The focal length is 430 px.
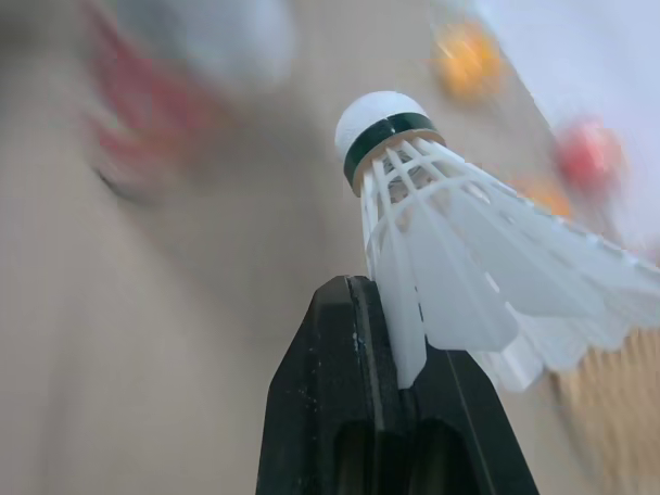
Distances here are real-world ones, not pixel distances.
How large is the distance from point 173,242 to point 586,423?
0.329m

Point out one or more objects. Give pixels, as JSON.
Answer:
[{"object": "shuttlecock", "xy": [444, 239]}]

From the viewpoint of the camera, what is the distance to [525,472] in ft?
0.177

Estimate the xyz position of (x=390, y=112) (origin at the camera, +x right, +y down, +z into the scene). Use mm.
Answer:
(14, -32, 99)

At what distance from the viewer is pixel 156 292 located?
22.0 centimetres

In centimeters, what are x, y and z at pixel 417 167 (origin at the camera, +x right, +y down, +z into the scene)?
(1.8, -1.7, 9.0)

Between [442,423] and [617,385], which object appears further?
[617,385]

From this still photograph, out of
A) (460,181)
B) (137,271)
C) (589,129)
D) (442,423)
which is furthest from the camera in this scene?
(589,129)

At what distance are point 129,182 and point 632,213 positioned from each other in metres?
0.597

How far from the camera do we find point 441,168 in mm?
90

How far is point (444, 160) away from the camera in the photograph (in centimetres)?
8.9

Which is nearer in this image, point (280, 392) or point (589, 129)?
point (280, 392)

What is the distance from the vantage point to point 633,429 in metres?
0.302

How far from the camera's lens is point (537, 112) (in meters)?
0.662

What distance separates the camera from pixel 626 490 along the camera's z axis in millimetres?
307

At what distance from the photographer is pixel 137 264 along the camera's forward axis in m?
0.223

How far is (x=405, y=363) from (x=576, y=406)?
33.9 centimetres
